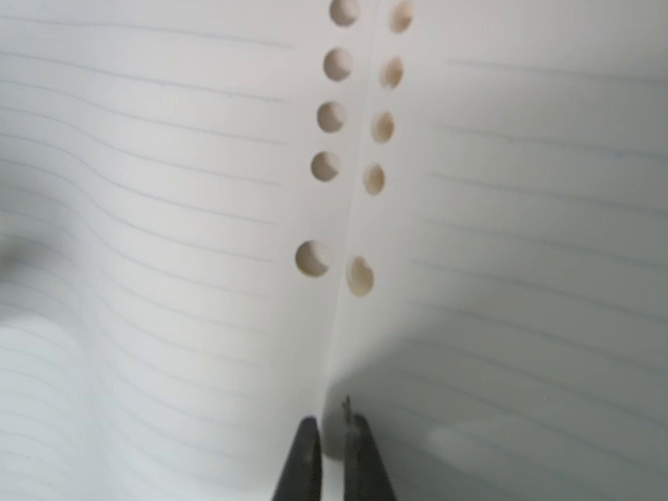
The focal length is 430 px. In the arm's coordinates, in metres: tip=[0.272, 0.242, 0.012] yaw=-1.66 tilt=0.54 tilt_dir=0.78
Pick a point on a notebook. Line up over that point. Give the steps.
Notebook: pixel (519, 173)
Going straight down, the gripper lands at: (335, 434)
Error right in the picture ≈ 0.034 m
Error up in the picture ≈ 0.056 m
Picture right, in the arm's axes = (cos(yaw), sin(yaw)) = (cos(-1.66), sin(-1.66)) = (-0.089, -0.996)
Picture up, in the arm's axes = (-sin(yaw), cos(yaw)) = (0.996, -0.089)
Move = error right × picture right + error up × picture up = 0.034 × (-0.089, -0.996) + 0.056 × (0.996, -0.089) = (0.053, -0.039) m
Target = tip + move = (0.272, 0.242) + (0.053, -0.039) = (0.325, 0.203) m
Length of the move = √(0.053² + (-0.039)²) = 0.066 m
Lined up before moving (within 0.02 m)? 0.066 ≥ 0.02, so no
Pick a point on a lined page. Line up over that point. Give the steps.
Lined page: pixel (641, 350)
Going straight down, the gripper lands at: (335, 434)
Error right in the picture ≈ 0.055 m
Error up in the picture ≈ 0.030 m
Picture right, in the arm's axes = (cos(yaw), sin(yaw)) = (cos(-1.66), sin(-1.66)) = (-0.089, -0.996)
Picture up, in the arm's axes = (-sin(yaw), cos(yaw)) = (0.996, -0.089)
Move = error right × picture right + error up × picture up = 0.055 × (-0.089, -0.996) + 0.030 × (0.996, -0.089) = (0.025, -0.057) m
Target = tip + move = (0.272, 0.242) + (0.025, -0.057) = (0.297, 0.185) m
Length of the move = √(0.025² + (-0.057)²) = 0.062 m
Lined up before moving (within 0.02 m)? 0.062 ≥ 0.02, so no
